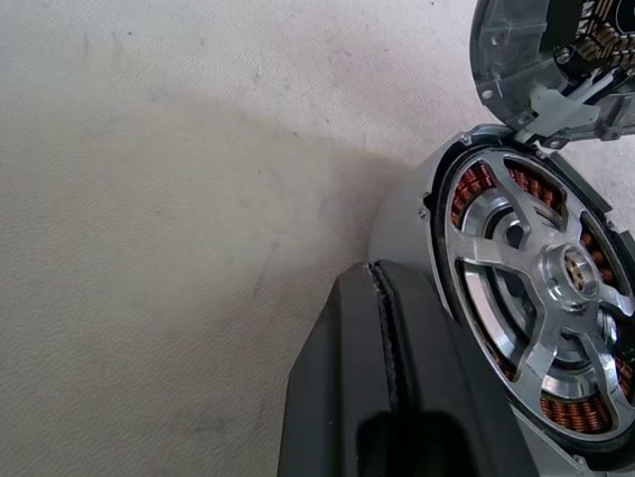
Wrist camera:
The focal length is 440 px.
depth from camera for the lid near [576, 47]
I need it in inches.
Roughly 4.6 in from the viewpoint.

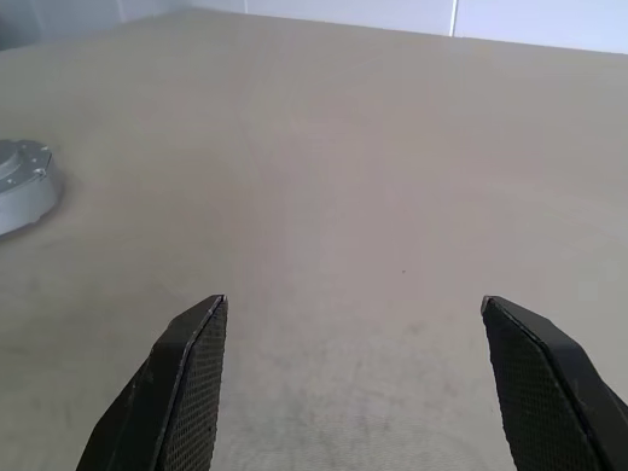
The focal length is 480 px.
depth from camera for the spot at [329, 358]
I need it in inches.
Roughly 8.1 in from the viewpoint.

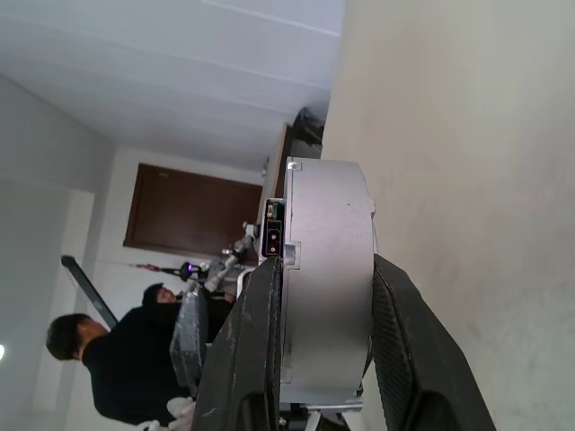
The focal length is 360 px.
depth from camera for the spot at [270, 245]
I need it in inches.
Roughly 4.3 in from the viewpoint.

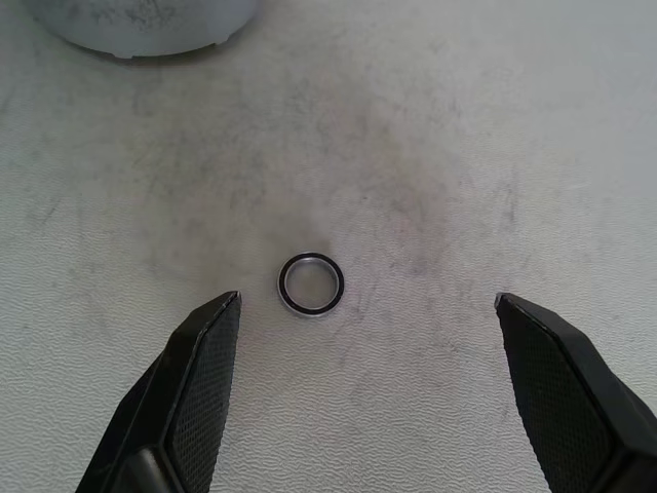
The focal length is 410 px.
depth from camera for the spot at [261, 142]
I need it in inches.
Roughly 5.9 in from the viewpoint.

